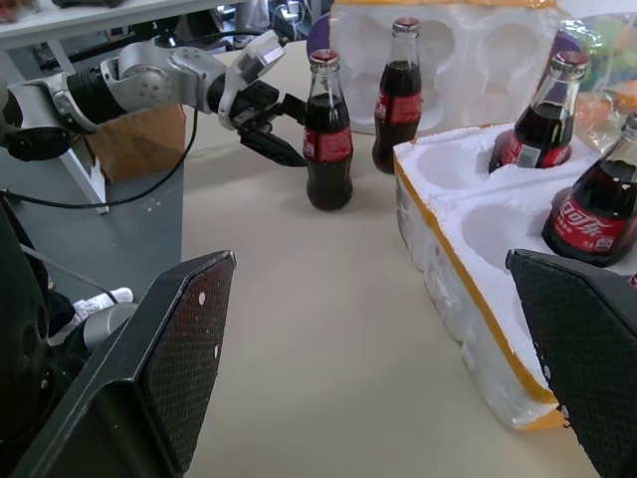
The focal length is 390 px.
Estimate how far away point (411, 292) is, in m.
0.397
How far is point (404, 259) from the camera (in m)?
0.427
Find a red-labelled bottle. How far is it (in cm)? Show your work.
Position in the image: (399, 102)
Edges: (379, 91), (421, 99)
Span in the image = √((421 − 379)² + (99 − 91)²) = 43 px
Real span ≈ 4.8 cm
Depth = focal length × real span / span in the image = 390 × 4.8 / 43 = 43.5 cm
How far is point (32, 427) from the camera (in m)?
0.305
